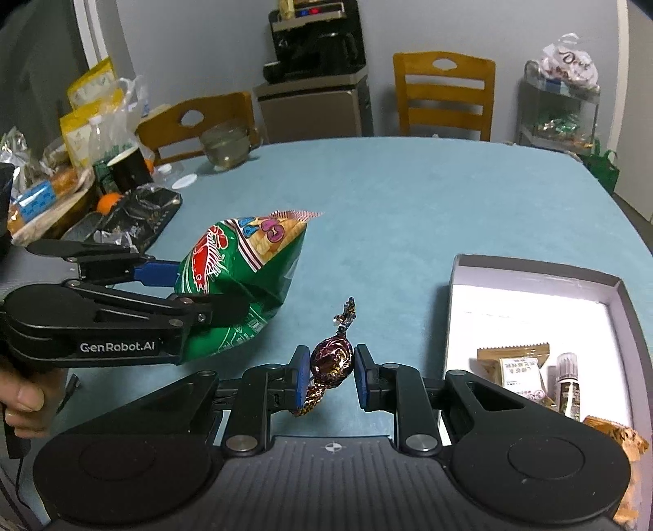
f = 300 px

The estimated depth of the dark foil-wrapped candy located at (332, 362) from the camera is 13.3 cm.
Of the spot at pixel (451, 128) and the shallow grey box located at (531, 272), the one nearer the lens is the shallow grey box located at (531, 272).
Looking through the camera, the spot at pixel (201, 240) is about 18.2 cm away.
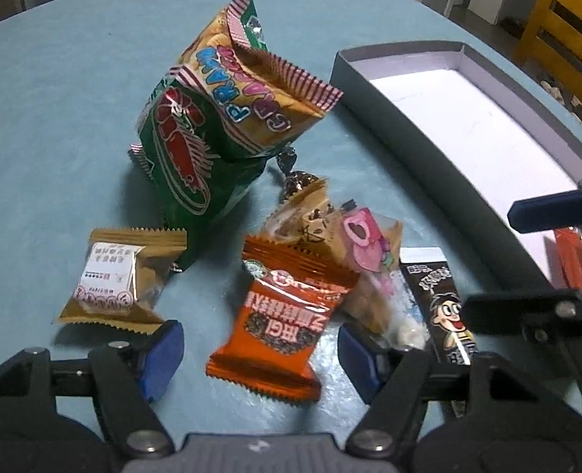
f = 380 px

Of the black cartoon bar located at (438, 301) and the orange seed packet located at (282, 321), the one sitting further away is the black cartoon bar.
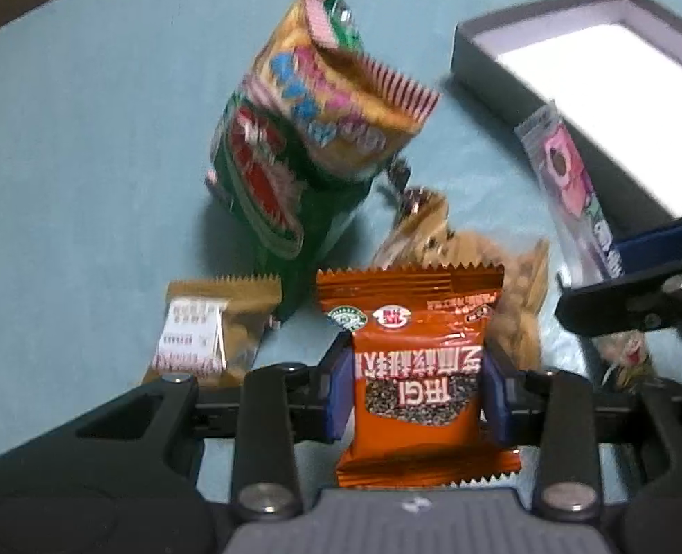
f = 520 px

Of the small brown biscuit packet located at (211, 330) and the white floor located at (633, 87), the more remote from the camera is the white floor.
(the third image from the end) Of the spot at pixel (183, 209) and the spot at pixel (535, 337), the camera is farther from the spot at pixel (183, 209).
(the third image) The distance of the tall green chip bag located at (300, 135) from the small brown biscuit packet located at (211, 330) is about 8.2 cm.
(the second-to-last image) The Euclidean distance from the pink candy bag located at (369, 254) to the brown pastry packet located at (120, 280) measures 11.8 cm.
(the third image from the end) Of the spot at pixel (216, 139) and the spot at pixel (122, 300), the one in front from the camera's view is the spot at pixel (122, 300).
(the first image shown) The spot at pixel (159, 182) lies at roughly 59.5 cm from the camera.
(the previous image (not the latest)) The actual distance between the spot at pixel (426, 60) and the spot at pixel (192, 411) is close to 37.5 cm.
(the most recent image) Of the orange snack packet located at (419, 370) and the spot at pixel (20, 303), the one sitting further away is the spot at pixel (20, 303).
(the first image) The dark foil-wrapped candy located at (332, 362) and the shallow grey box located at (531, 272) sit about 21.8 cm from each other.
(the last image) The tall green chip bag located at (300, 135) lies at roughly 18.0 cm from the camera.
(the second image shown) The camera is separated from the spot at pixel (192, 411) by 16.0 cm.
